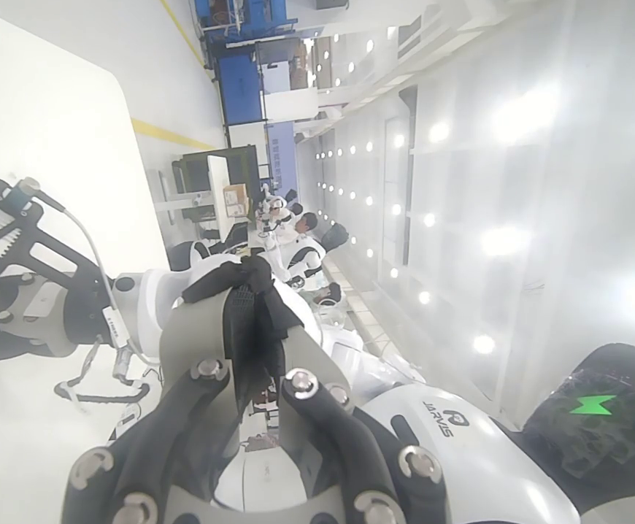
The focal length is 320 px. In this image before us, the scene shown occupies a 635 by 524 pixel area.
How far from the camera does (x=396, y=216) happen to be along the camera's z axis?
6824mm

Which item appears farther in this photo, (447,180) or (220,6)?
(447,180)

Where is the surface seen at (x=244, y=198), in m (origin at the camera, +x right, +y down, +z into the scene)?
(-0.595, -0.478, 2.545)

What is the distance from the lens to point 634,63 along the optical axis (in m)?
3.980

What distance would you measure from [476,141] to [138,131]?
4747 millimetres

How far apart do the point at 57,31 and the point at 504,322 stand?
5598 millimetres

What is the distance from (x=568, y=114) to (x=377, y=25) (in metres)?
2.764

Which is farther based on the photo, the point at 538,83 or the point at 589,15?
the point at 538,83

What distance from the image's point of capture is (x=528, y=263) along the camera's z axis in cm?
478.5

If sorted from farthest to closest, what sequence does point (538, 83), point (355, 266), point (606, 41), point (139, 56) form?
point (355, 266)
point (538, 83)
point (606, 41)
point (139, 56)

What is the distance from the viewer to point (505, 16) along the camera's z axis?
5018 mm

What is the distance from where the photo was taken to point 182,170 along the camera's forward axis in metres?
2.966

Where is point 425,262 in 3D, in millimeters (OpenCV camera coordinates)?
(1841, 68, 6278)

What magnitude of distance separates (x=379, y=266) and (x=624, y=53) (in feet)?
13.609

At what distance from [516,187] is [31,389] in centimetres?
550.7

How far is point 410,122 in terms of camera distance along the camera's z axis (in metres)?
6.517

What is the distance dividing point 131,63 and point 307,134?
457.0cm

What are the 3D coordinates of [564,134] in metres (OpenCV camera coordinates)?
(2.747, -1.399, 4.481)

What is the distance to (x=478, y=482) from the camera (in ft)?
1.407

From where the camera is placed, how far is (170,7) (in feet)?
12.153

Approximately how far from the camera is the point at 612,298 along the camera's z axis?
13.347ft

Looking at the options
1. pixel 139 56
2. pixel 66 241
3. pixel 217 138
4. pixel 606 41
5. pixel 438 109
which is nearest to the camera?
pixel 66 241
